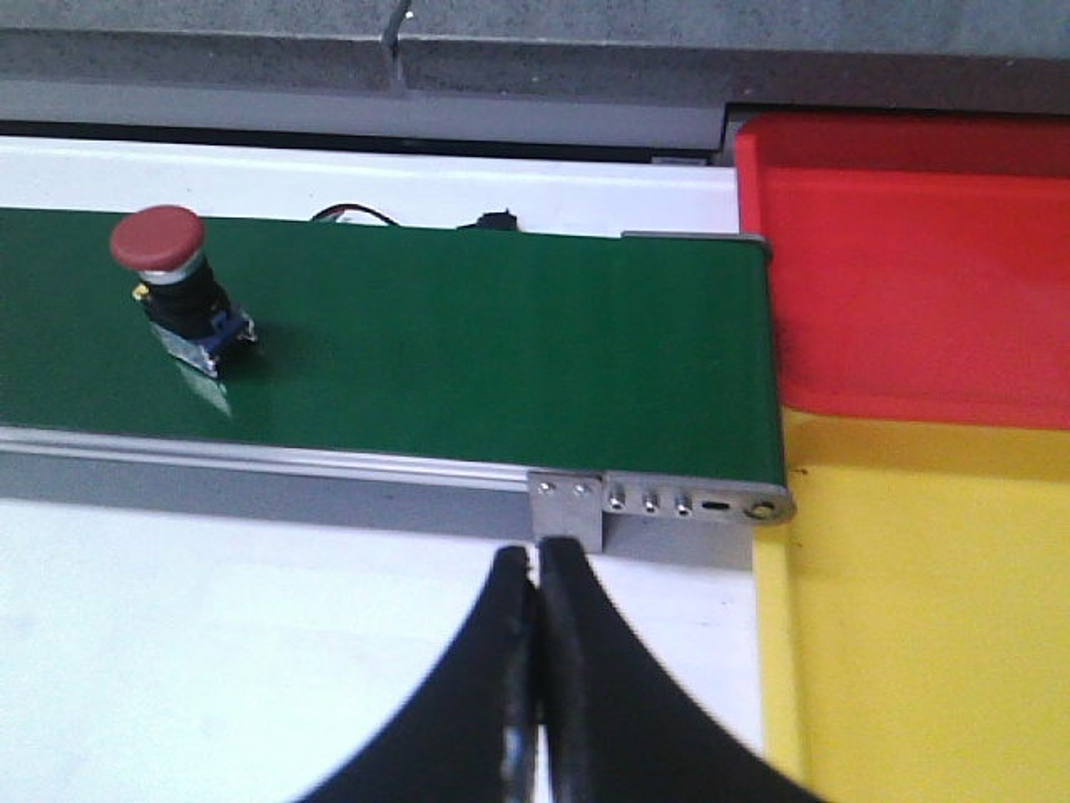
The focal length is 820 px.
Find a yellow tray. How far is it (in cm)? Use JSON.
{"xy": [915, 581], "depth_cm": 38.2}
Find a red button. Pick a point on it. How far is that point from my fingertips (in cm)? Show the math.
Where the fingertips would meet: pixel (551, 608), depth ≈ 11.7 cm
Red button: pixel (157, 238), depth ≈ 34.9 cm
Forward = object depth - fingertip depth = 34.9 - 11.7 = 23.2 cm
Right of the fingertips ≈ -15.9 cm
Down from the fingertips ≈ -9.2 cm
Total distance = √(forward² + right² + down²) = √(23.2² + (-15.9)² + (-9.2)²) = 29.6 cm
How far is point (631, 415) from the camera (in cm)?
36.9
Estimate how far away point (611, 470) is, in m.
0.352
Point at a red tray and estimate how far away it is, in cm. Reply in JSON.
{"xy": [915, 230], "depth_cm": 52.8}
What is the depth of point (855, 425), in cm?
40.7
